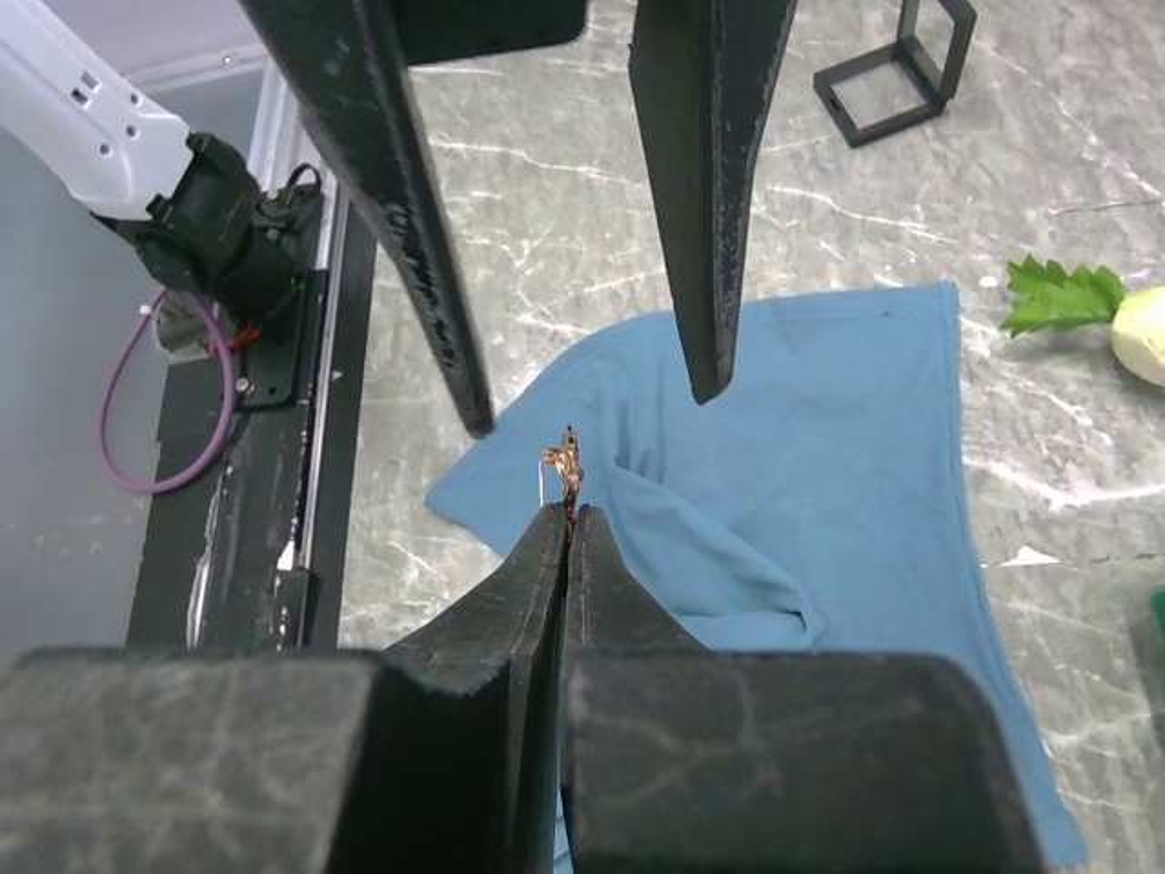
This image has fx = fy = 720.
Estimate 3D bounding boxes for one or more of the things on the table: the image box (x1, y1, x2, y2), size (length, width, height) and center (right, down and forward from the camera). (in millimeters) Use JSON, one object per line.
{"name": "green object", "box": [1003, 255, 1125, 337], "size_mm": [56, 54, 44], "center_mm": [277, -74, 413]}

